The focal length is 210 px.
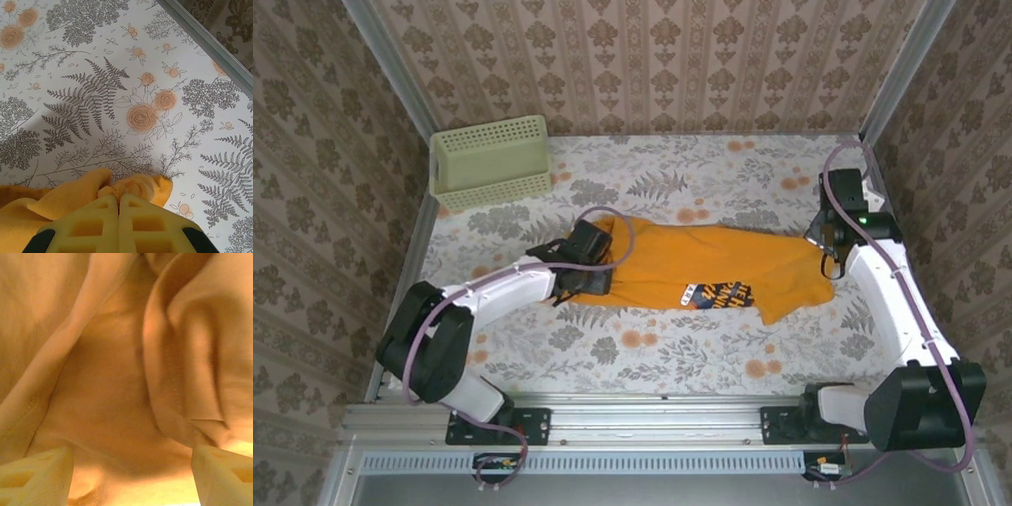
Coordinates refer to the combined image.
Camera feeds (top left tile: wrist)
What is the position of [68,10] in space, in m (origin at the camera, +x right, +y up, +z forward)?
(-0.091, 0.182, 0.315)

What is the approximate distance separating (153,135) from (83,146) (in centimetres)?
9.6

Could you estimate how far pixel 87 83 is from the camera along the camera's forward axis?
29.3cm

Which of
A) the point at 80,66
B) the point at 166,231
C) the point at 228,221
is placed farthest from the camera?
the point at 80,66

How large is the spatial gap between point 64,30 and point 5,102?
14.0 cm

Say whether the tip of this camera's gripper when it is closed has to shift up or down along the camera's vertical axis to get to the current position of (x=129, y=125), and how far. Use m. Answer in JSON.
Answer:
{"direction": "up", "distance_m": 0.037}

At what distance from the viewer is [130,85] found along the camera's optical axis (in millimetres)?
292

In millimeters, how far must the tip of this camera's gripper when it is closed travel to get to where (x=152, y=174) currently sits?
183

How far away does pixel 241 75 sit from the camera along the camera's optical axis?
0.340m

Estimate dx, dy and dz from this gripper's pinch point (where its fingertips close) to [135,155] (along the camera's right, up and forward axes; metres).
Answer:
(0.015, -0.003, 0.181)

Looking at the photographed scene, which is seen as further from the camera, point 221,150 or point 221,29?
point 221,29

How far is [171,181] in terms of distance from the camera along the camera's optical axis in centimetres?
26.8

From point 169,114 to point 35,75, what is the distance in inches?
7.93

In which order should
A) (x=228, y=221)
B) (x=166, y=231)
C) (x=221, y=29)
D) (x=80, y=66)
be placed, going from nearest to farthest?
(x=166, y=231) < (x=228, y=221) < (x=80, y=66) < (x=221, y=29)

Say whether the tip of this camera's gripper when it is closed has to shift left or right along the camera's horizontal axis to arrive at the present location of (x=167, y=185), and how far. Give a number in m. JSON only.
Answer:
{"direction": "right", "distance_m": 0.055}

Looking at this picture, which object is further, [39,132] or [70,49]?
[70,49]

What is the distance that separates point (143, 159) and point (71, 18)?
239mm

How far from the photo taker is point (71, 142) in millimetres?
278

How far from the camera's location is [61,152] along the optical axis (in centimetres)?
27.5

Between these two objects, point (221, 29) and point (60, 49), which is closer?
point (60, 49)

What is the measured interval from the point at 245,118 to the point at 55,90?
265 mm

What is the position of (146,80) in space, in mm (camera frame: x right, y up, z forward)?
(28, 66, 294)

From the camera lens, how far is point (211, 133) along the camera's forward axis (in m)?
0.280

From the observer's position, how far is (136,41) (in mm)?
305

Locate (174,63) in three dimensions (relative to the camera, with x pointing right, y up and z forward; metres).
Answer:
(0.069, 0.091, 0.298)

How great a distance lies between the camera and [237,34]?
1.033 ft

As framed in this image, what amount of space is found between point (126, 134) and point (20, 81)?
175 millimetres
